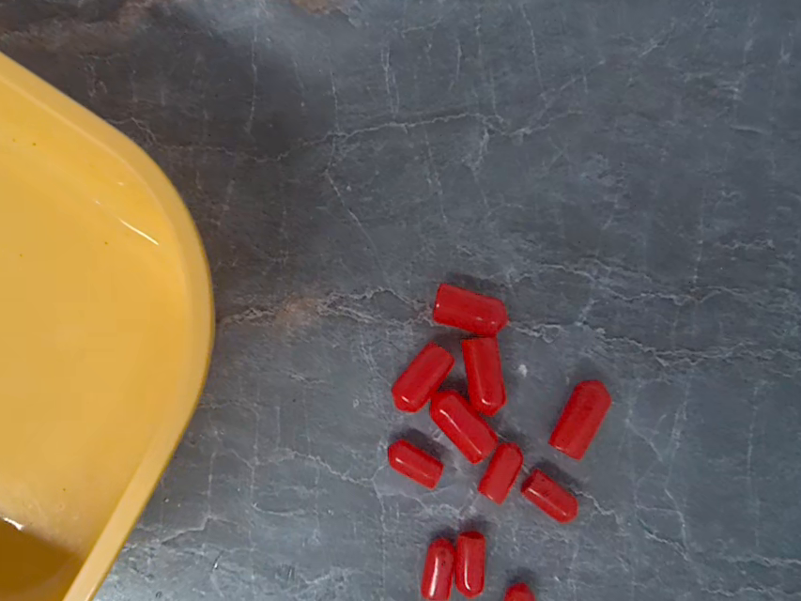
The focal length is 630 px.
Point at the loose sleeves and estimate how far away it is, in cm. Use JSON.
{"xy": [463, 427], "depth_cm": 20.3}
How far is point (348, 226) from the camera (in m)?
0.215
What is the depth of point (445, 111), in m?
0.214
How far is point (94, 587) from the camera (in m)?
0.152
